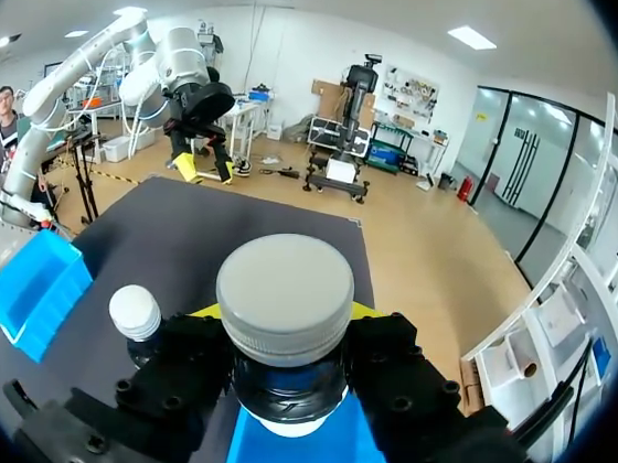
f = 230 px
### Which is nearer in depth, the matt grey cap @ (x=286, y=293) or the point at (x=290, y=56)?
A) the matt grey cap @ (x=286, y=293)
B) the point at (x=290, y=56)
A

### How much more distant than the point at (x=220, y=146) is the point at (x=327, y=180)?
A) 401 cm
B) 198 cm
B

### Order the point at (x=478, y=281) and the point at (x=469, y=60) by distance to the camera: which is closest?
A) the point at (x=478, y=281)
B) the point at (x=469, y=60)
A

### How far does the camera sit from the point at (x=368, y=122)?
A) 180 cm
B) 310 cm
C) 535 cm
B

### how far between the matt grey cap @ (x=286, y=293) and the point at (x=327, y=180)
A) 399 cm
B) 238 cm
B

